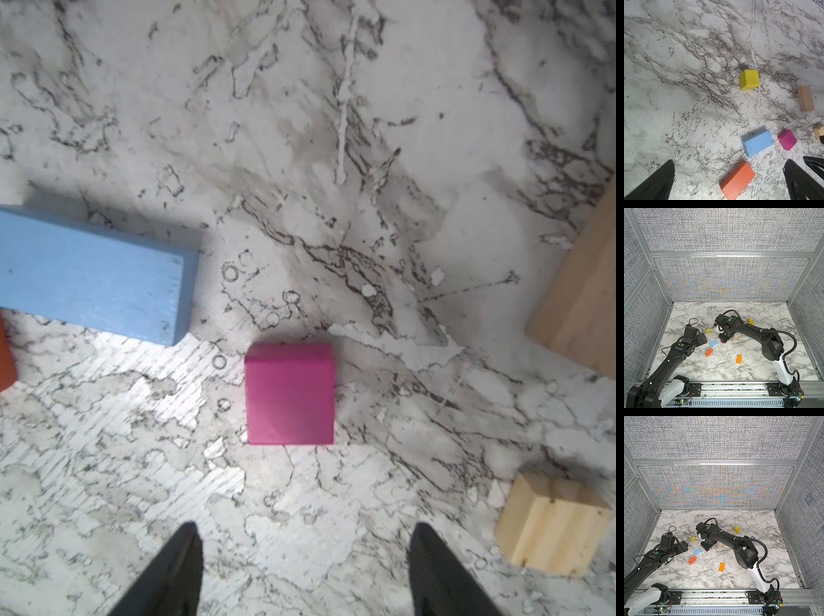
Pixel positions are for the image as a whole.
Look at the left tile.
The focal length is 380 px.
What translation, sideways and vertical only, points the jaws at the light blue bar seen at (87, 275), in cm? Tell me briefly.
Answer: Slide 6.6 cm left and 4.8 cm up.
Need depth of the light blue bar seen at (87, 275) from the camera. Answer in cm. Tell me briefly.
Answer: The camera is 11.7 cm from the light blue bar seen at (87, 275).
